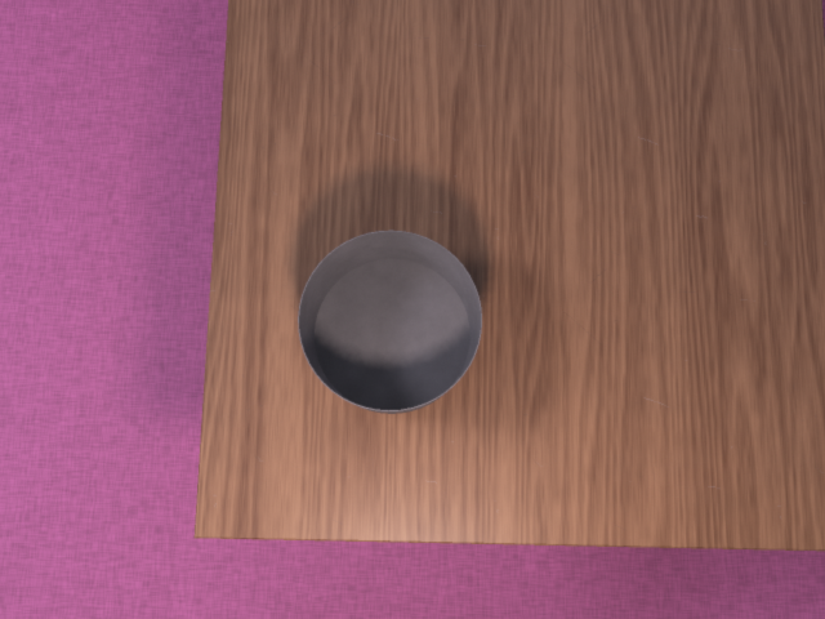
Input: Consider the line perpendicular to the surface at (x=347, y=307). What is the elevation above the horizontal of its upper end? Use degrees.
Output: approximately 90 deg
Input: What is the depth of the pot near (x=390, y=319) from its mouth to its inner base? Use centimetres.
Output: approximately 11 centimeters
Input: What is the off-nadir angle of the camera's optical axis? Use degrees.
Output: approximately 11 deg
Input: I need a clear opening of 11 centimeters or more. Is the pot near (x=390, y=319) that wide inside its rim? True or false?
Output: true
